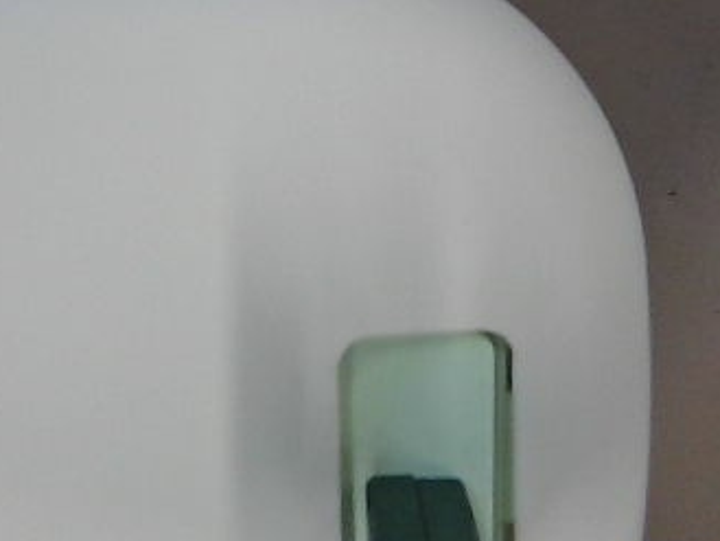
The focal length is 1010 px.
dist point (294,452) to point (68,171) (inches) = 2.0
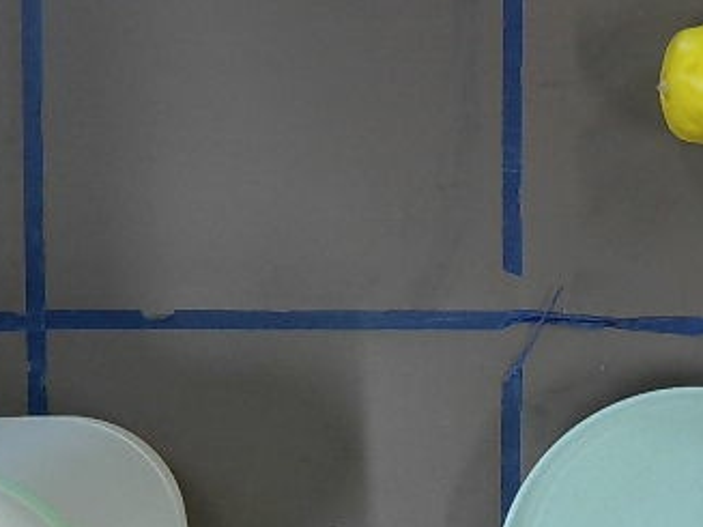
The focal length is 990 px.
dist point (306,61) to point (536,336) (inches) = 7.2
